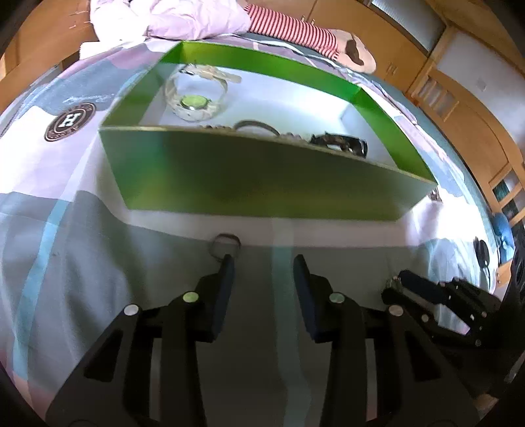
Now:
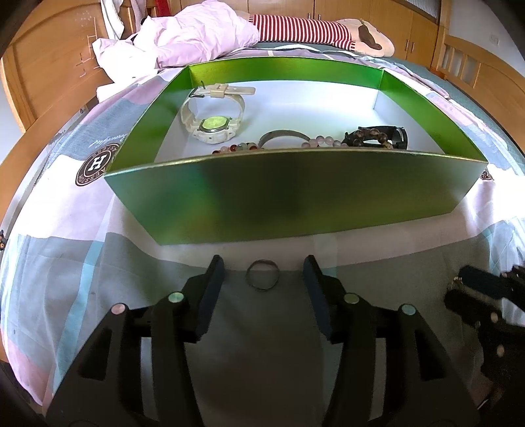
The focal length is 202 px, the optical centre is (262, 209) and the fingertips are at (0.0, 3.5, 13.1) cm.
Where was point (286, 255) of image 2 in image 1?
[246, 231]
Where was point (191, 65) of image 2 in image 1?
[184, 41]
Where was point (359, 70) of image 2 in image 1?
[337, 82]
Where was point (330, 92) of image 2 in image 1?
[305, 96]
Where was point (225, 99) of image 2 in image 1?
[212, 81]
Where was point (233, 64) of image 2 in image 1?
[222, 50]
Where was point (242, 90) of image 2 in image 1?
[230, 77]
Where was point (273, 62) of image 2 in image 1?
[259, 57]
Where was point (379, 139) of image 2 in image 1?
[341, 146]
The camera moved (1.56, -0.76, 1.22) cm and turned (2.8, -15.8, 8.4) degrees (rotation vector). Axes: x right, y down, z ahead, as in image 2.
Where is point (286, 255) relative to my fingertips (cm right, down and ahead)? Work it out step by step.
Match in image 1: (246, 231)
Lens distortion: small
Without the rotation = (246, 231) rotated by (-2.8, 15.8, -8.4) degrees = (306, 240)
Shift in x = 306 - 286 = 20 px
Pixels from centre = 306 - 262 = 44 px
Depth = (focal length * move right - pixels from centre * move ahead) / shift = (202 * 1.56 - 44 * 1.22) / 20 = (315.12 - 53.68) / 20 = 261.44 / 20 = 13.1 cm
Right of the camera = (x - centre x) * depth / focal length = (286 - 262) * 13.1 / 202 = 1.6 cm
Down from the camera = (y - centre y) * depth / focal length = (255 - 209) * 13.1 / 202 = 3.0 cm
From the fingertips = (right, down, depth) - fingertips = (1.6, 3.0, 13.1) - (0.0, 3.5, 13.1) = (1.6, -0.5, 0.0) cm
Between the fingers? yes
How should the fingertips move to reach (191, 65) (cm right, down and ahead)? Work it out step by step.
Match in image 1: (184, 41)
Lens distortion: too large to triangulate
Depth ~ 18.9 cm
Right of the camera ~ -8.7 cm
Down from the camera ~ -17.5 cm
From the fingertips = (right, down, depth) - fingertips = (-8.7, -17.5, 18.9) - (0.0, 3.5, 13.1) = (-8.7, -21.0, 5.8) cm
Between the fingers? no
